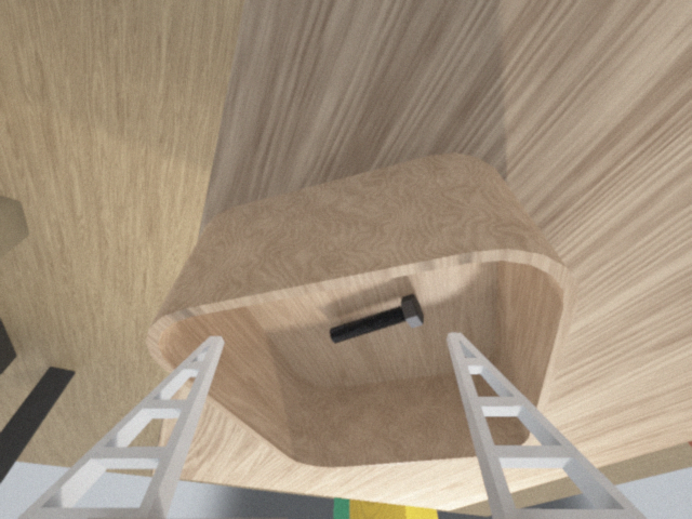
In terms of depth, which comes first from the camera: the point at (57, 388) or the bolt seen at (381, 320)? Reply in plain English. -> The bolt seen at (381, 320) is the nearer one.
Find out if the point at (560, 348) is farther than 10 inches from the camera
Yes or no? -> no
At what distance from the camera does the bin seen at (390, 368) appear? Reply in plain English. -> About 11.1 inches.
Tell me the distance between the camera and the point at (336, 341). Reply in plain English. -> Close to 9.0 inches.
Of the two, the point at (449, 488) and the point at (298, 390), which one is farther back? Reply in plain English. -> The point at (449, 488), it's more distant.
So how far away from us is the point at (340, 53) in this picture? Reply in plain English. -> Roughly 4.9 inches from the viewpoint.
Compute the depth of the point at (306, 284) in camera coordinates. Reply in plain English. -> About 4.4 inches.
